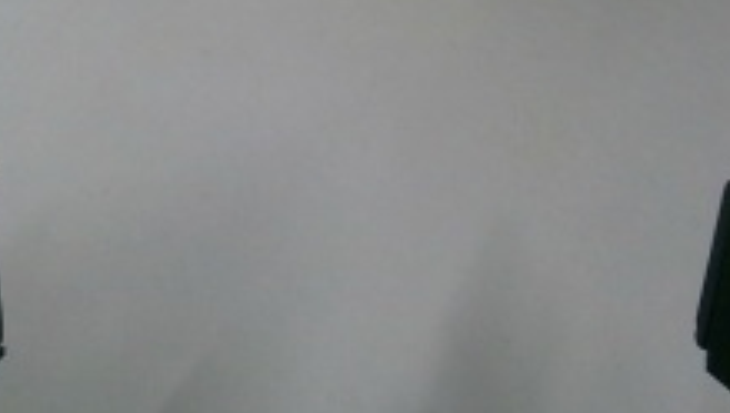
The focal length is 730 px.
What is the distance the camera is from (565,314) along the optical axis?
16.2 cm

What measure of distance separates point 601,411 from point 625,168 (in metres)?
0.068

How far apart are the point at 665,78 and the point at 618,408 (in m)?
0.108

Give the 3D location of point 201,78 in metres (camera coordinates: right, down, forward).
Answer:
(-0.042, -0.033, 0.182)

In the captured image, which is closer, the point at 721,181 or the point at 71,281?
the point at 71,281

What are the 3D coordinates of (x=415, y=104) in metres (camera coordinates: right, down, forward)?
(0.013, -0.027, 0.191)

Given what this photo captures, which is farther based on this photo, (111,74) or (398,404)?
(111,74)

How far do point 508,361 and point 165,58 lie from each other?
0.365 feet

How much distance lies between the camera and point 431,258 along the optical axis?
16.3 cm

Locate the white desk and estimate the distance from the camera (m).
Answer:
[378, 121], 0.185 m

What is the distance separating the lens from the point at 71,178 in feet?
0.512

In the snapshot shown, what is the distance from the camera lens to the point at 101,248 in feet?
0.484

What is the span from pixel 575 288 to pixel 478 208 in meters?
0.027

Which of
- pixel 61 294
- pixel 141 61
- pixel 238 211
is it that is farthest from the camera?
pixel 141 61

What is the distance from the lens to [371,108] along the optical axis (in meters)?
0.187

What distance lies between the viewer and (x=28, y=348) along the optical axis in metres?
0.132

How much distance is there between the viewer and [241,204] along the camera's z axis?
6.36 inches

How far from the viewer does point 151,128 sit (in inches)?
6.66
